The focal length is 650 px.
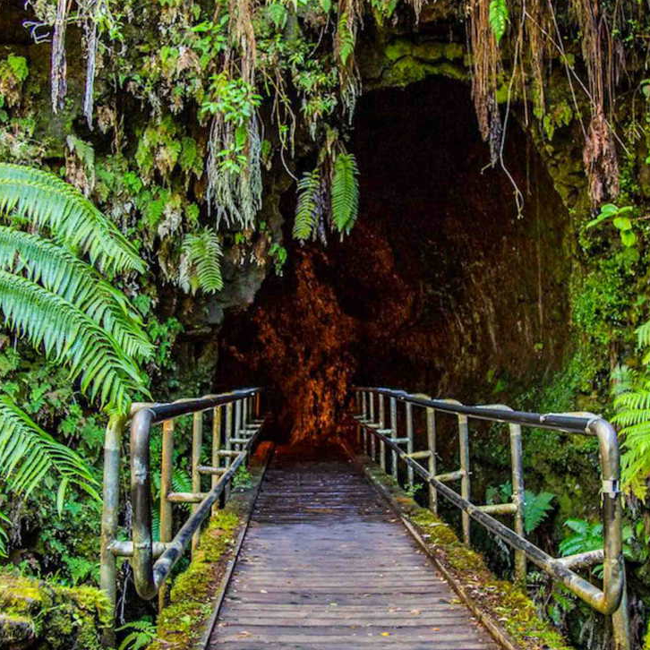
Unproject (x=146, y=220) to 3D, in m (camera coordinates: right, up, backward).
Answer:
(-1.72, 1.01, -6.32)

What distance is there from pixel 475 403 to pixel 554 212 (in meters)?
3.07

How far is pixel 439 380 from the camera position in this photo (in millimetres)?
11367

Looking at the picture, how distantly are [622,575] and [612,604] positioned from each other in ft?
0.34

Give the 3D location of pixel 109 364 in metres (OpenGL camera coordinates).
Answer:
(-1.06, -0.20, -3.24)

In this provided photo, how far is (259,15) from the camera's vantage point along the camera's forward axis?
6243 millimetres

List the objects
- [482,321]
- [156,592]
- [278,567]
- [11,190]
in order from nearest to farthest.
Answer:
[156,592]
[11,190]
[278,567]
[482,321]

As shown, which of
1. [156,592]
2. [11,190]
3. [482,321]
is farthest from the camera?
[482,321]

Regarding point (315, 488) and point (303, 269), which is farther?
point (303, 269)

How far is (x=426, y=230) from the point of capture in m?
10.7

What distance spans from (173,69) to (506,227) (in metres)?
4.45

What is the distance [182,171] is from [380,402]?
369 cm

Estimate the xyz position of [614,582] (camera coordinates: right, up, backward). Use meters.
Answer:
(0.96, -0.85, -2.15)

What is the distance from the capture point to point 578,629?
538 centimetres

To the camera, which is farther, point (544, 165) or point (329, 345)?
point (329, 345)

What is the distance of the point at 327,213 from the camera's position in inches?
328

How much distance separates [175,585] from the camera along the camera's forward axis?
3.45 meters

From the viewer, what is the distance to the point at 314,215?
274 inches

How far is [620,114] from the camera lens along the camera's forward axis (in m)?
5.84

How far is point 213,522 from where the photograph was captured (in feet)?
16.2

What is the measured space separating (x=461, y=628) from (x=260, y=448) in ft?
25.8

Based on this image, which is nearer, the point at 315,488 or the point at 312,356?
the point at 315,488

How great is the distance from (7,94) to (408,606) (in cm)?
546
